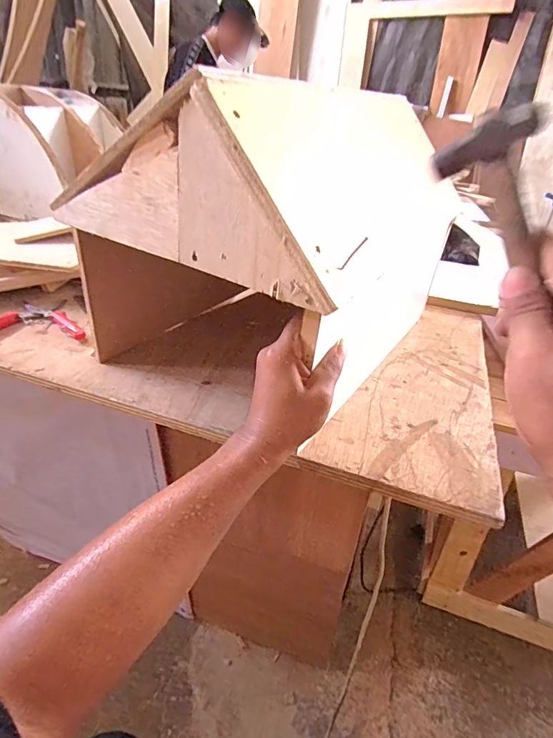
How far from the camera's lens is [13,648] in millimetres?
264

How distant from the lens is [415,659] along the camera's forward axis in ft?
3.14

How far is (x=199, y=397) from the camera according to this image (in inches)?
20.05

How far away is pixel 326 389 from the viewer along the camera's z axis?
0.38m

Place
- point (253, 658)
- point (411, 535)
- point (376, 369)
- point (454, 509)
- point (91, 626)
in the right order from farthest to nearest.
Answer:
point (411, 535), point (253, 658), point (376, 369), point (454, 509), point (91, 626)

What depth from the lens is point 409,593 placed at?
109.1 centimetres

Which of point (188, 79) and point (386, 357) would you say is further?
point (386, 357)

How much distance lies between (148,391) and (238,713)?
74.1cm

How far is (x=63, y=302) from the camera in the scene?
702 millimetres

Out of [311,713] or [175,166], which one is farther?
[311,713]

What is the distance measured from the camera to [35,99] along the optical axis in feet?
3.32

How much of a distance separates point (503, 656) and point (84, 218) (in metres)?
1.16

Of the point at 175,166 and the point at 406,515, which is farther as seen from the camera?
the point at 406,515

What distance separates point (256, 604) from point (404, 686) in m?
0.36

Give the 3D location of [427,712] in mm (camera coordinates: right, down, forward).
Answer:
(311, 707, 870)

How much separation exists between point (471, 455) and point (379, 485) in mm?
116

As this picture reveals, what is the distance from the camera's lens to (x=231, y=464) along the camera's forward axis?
358mm

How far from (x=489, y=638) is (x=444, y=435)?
0.78 meters

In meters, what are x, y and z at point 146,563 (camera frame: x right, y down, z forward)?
(-0.095, 0.142, 0.309)

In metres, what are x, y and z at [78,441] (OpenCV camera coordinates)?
(-0.379, 0.139, 0.811)

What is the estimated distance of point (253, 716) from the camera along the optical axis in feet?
2.75

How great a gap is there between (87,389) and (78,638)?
295mm

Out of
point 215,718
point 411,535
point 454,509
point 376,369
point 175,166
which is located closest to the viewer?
point 175,166
